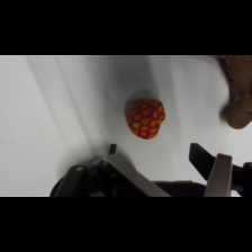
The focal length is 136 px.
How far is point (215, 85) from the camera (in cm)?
26.0
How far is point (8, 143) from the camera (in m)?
0.275
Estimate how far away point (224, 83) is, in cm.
26.0
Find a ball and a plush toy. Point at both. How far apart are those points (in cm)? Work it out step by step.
Ball: pixel (145, 118), depth ~ 21.7 cm
Plush toy: pixel (238, 90), depth ~ 23.3 cm
Offset in the image plane ~ 17.0 cm
Depth offset = 23.3 - 21.7 = 1.6 cm
Straight-line distance = sqrt(offset in the image plane**2 + depth offset**2) = sqrt(17.0**2 + 1.6**2) = 17.1 cm
